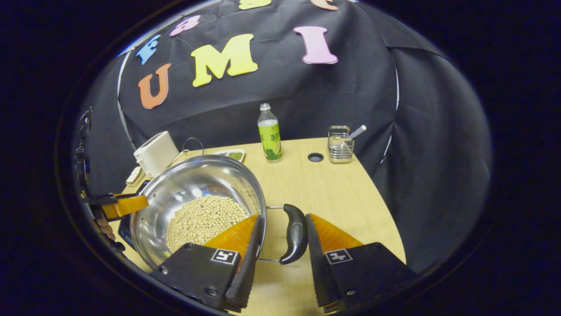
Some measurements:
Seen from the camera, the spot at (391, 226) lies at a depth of 205 mm.
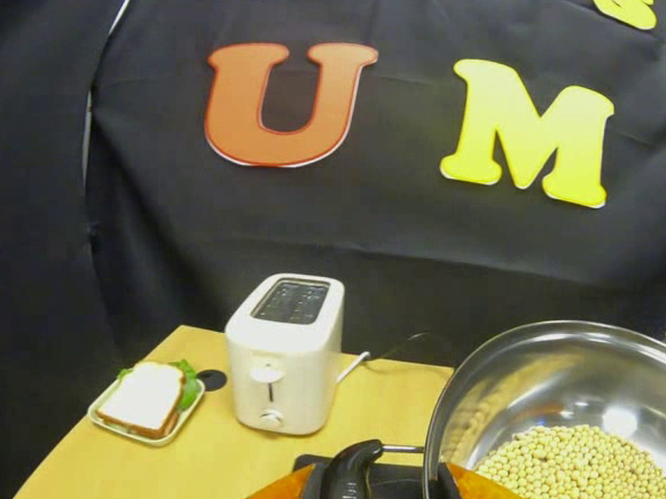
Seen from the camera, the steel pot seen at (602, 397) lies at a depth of 191 mm.
